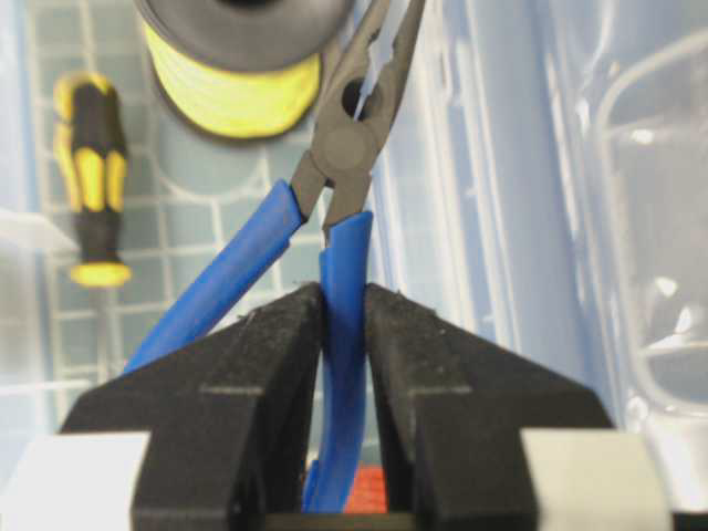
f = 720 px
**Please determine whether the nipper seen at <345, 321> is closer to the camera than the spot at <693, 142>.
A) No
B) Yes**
B

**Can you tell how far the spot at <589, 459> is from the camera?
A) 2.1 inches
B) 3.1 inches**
B

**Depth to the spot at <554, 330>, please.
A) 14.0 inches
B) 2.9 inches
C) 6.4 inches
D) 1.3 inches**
A

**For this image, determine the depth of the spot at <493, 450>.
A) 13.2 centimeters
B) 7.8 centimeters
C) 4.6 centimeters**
B

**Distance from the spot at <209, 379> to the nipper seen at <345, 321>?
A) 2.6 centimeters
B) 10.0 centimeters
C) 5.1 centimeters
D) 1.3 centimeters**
C

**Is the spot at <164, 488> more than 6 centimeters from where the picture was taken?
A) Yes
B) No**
A

